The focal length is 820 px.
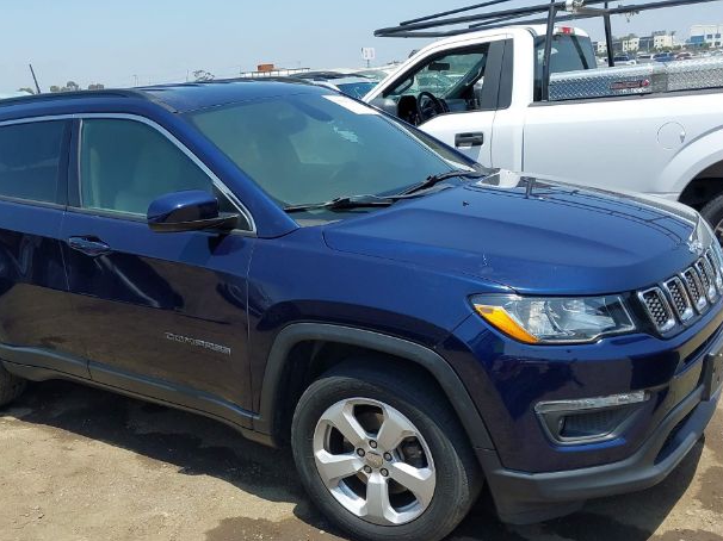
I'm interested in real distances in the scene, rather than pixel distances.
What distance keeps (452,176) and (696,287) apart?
133 centimetres

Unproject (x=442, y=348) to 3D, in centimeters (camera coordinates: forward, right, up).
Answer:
(282, 27, -27)

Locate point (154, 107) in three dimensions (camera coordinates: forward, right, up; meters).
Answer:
(3.77, -0.95, 0.75)

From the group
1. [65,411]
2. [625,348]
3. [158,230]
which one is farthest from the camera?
[65,411]

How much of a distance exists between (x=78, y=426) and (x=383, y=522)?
2293 mm

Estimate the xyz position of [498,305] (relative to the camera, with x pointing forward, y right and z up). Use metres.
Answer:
(2.78, 0.46, -0.12)

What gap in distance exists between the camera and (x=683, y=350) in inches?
114

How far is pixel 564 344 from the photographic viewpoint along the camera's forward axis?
2743 millimetres

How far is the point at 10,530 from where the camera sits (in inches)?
140

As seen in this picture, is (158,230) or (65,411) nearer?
(158,230)

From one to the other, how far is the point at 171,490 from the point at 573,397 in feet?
6.67

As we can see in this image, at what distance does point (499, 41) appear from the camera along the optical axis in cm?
687

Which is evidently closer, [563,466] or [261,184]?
[563,466]

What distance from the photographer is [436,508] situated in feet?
9.87

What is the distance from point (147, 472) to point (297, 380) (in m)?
1.20

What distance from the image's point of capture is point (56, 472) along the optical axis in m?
4.09

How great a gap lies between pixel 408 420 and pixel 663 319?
37.4 inches

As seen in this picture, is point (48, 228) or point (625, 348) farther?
point (48, 228)

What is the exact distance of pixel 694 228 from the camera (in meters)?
3.51

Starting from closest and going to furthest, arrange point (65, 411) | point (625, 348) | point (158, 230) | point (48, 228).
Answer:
1. point (625, 348)
2. point (158, 230)
3. point (48, 228)
4. point (65, 411)

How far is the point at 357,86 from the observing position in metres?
15.2

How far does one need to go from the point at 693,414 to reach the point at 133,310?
239 cm

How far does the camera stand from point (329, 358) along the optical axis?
3311 millimetres
